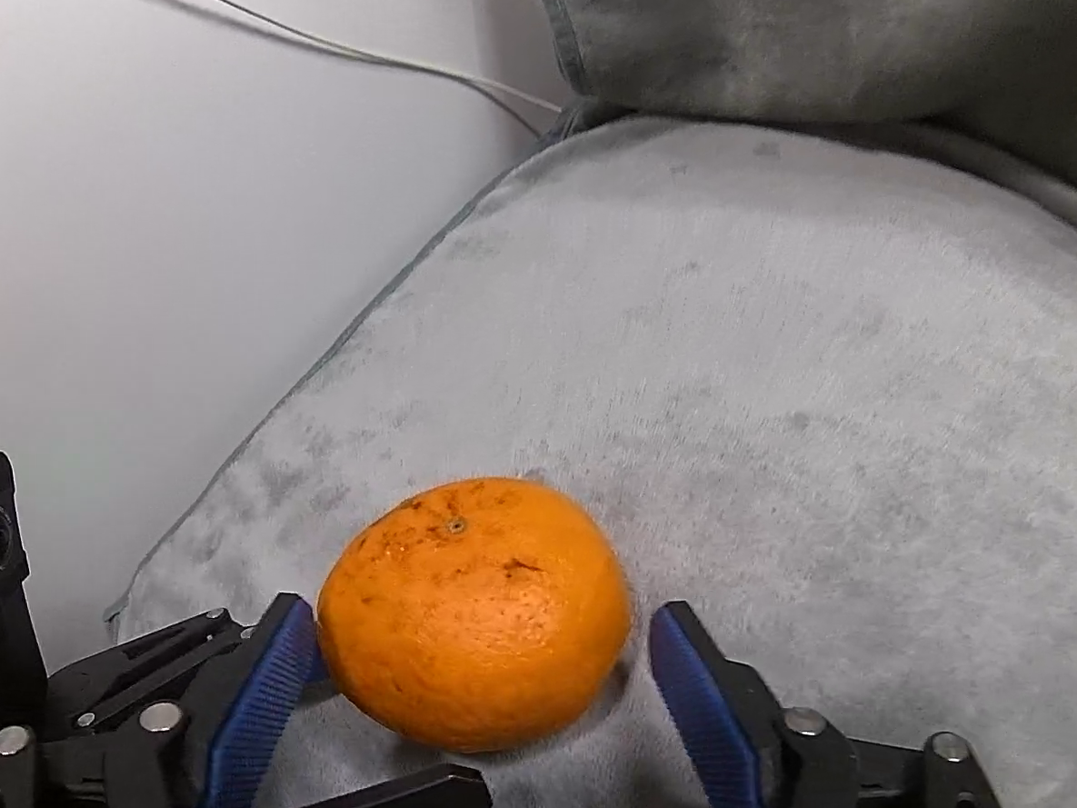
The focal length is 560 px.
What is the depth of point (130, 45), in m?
0.167
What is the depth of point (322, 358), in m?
0.295
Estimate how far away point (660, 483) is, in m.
0.154
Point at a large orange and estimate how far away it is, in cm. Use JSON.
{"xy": [474, 614], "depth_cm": 10.4}
